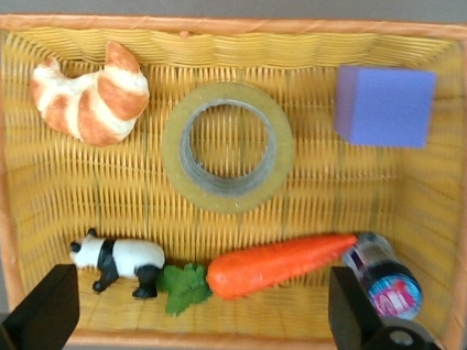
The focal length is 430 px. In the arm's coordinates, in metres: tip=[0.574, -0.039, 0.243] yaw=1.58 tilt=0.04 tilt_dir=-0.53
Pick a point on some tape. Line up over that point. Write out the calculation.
Tape: at (210, 192)
Where the gripper would land: (225, 163)
Gap right in the image ≈ -0.011 m
Gap up in the image ≈ -0.015 m
Image right, in the arm's axes = (cos(yaw), sin(yaw)) = (cos(1.58), sin(1.58)) = (-0.009, 1.000)
Image up, in the arm's axes = (-sin(yaw), cos(yaw)) = (-1.000, -0.009)
Move = gap right * image right + gap up * image up = -0.011 * (-0.009, 1.000) + (-0.015) * (-1.000, -0.009) = (0.015, -0.011) m
Target = tip + move = (0.574, -0.039) + (0.015, -0.011) = (0.589, -0.050) m
Distance to move = sqrt(0.015^2 + (-0.011)^2) = 0.019 m
Already lined up (within 0.02 m)? 0.019 < 0.02, so yes
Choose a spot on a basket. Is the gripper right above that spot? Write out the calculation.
Basket: at (58, 186)
Where the gripper would land: (225, 163)
Gap right in the image ≈ -0.159 m
Gap up in the image ≈ -0.018 m
Image right, in the arm's axes = (cos(yaw), sin(yaw)) = (cos(1.58), sin(1.58)) = (-0.009, 1.000)
Image up, in the arm's axes = (-sin(yaw), cos(yaw)) = (-1.000, -0.009)
Move = gap right * image right + gap up * image up = -0.159 * (-0.009, 1.000) + (-0.018) * (-1.000, -0.009) = (0.019, -0.159) m
Target = tip + move = (0.574, -0.039) + (0.019, -0.159) = (0.593, -0.198) m
Distance to move = sqrt(0.019^2 + (-0.159)^2) = 0.160 m
Lined up (within 0.02 m)? 0.160 >= 0.02, so no
